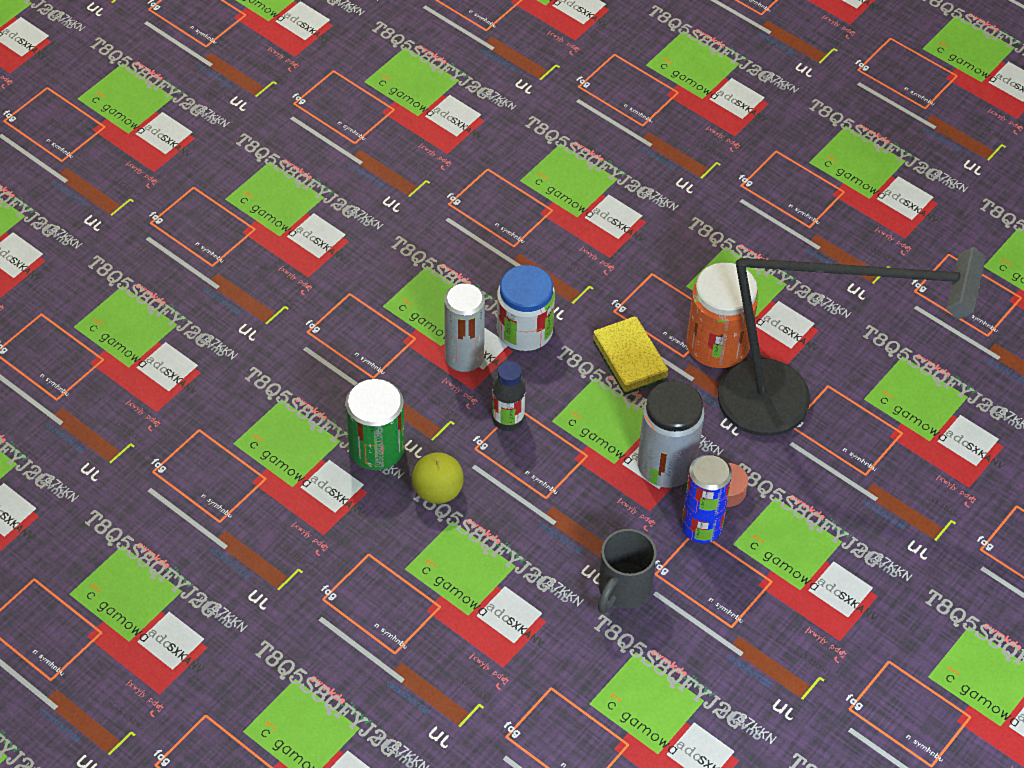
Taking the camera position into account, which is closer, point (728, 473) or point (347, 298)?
point (728, 473)

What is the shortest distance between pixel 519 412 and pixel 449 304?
0.17 m

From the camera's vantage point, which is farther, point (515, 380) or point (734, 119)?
point (734, 119)

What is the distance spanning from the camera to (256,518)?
293.4 centimetres

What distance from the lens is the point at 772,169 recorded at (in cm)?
329.9

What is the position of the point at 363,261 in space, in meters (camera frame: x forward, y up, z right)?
(3.185, 0.171, -0.208)

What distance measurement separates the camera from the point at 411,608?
2861mm

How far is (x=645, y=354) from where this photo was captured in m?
3.07

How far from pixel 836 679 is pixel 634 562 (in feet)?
0.96

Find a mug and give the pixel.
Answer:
[626, 570]

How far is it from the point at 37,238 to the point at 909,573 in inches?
50.77

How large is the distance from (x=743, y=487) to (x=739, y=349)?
21.4 centimetres

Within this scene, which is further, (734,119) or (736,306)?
(734,119)

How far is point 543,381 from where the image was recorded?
307.0 centimetres

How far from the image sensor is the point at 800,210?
10.678 feet

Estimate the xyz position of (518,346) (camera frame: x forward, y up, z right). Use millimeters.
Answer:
(3086, 51, 9)

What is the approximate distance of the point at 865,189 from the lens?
3280 mm

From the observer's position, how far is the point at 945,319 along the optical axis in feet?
10.32
